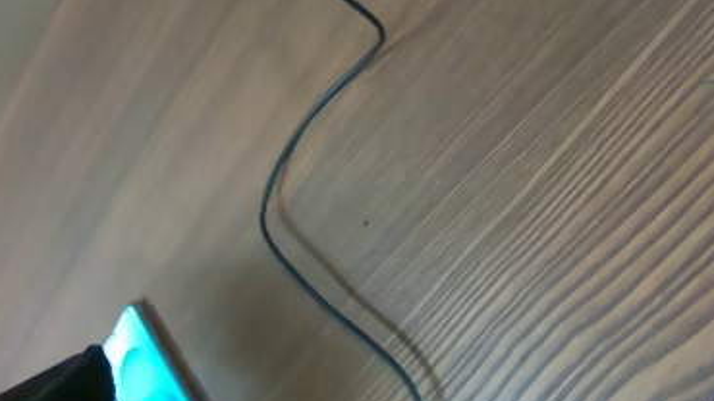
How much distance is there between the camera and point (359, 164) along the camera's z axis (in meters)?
0.395

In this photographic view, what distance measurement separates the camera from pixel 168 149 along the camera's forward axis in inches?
20.36

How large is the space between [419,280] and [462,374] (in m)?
0.056

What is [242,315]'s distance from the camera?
0.448m

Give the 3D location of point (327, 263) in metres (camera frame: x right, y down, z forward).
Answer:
(-0.018, 0.039, 0.404)

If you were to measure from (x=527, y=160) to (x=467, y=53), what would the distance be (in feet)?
0.244

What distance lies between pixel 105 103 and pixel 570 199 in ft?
1.447

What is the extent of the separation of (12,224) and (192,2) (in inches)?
12.51

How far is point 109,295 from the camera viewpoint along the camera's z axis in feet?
1.799

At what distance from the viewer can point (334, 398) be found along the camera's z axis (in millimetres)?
392

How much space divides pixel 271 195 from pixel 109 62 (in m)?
0.253

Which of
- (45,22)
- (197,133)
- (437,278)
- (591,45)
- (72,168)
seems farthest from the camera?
(45,22)

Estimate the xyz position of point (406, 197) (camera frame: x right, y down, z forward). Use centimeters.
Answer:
(3.0, -0.2, 37.1)

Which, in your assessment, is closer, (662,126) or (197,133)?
(662,126)

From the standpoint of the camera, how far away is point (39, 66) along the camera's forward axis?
66.6 cm

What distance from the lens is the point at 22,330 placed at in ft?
2.074

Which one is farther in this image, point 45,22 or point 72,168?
point 45,22

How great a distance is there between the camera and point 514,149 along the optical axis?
0.330 metres

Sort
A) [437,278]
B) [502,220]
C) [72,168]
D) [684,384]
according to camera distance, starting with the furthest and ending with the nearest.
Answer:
[72,168], [437,278], [502,220], [684,384]

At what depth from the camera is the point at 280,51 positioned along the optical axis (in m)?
0.448

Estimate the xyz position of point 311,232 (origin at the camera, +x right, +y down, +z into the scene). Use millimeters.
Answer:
(-28, 20, 415)

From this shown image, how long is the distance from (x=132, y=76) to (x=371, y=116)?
272 mm

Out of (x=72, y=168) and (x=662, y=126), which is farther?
(x=72, y=168)
